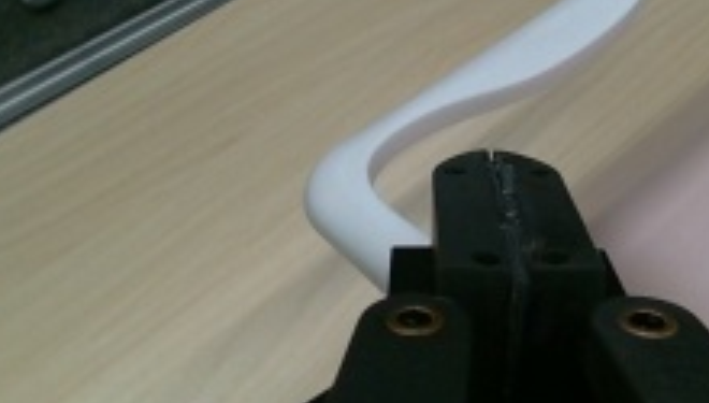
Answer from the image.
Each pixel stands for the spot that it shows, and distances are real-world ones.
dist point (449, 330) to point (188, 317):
35.7 cm.
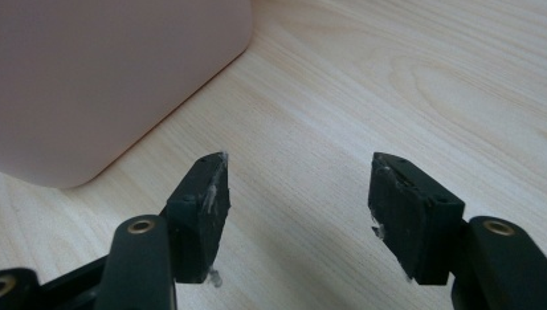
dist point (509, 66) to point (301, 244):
15.5 cm.
